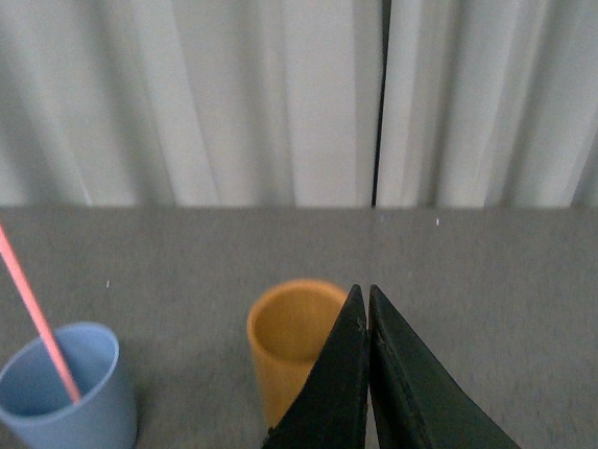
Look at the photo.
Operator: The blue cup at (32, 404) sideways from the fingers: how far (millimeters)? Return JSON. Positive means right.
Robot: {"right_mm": -224}
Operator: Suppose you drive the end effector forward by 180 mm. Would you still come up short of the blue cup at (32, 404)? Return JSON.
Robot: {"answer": false}
